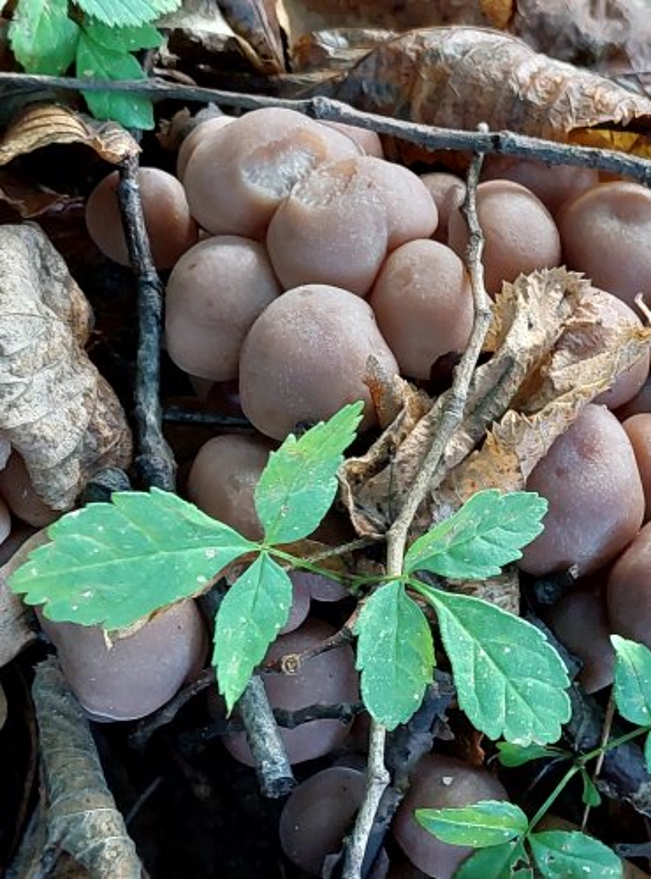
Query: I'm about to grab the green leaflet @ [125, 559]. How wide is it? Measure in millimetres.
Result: Approximately 22 millimetres.
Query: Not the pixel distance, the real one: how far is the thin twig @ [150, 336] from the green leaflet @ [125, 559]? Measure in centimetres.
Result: Best guess: 8.3 centimetres.
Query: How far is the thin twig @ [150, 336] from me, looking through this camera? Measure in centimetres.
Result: 34.4 centimetres from the camera.
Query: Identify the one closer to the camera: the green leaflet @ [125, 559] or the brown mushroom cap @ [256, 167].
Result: Going with the green leaflet.
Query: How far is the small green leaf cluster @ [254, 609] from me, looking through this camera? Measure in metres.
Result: 0.276 metres from the camera.
